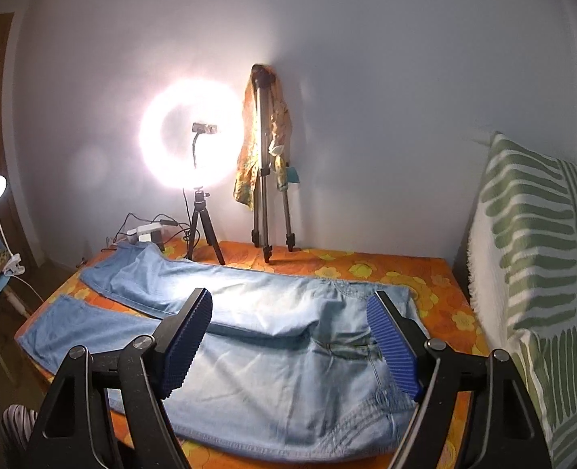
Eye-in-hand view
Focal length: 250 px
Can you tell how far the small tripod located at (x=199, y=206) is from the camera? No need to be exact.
0.61 m
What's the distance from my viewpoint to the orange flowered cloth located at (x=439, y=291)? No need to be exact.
0.54 m
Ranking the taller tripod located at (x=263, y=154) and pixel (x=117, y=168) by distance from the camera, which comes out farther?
pixel (x=117, y=168)
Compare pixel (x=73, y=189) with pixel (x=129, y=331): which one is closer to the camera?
pixel (x=129, y=331)
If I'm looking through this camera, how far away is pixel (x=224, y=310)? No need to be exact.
0.49 m
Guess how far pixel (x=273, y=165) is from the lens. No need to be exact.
0.57 m
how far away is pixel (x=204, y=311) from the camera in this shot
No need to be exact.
0.10 m
